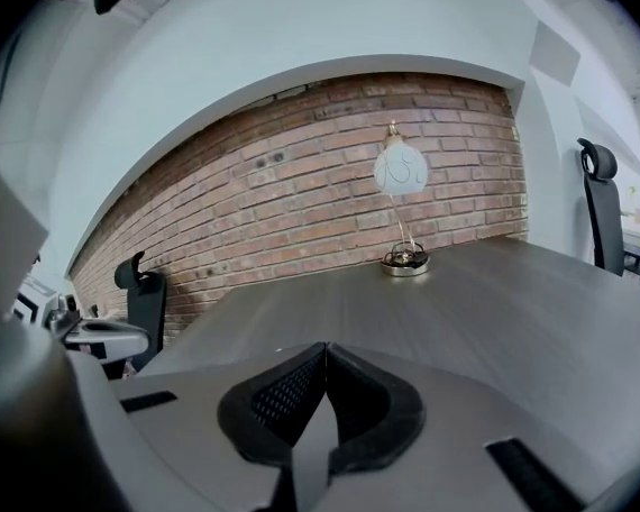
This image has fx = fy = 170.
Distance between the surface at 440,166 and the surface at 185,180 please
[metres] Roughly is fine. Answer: 1.02 metres.
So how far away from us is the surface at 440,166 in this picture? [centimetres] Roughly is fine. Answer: 49 centimetres.
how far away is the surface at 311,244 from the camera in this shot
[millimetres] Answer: 618 millimetres.
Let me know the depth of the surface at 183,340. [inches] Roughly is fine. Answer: 14 inches.
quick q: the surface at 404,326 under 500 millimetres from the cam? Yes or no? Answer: Yes.
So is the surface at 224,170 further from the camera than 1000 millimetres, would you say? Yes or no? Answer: No.
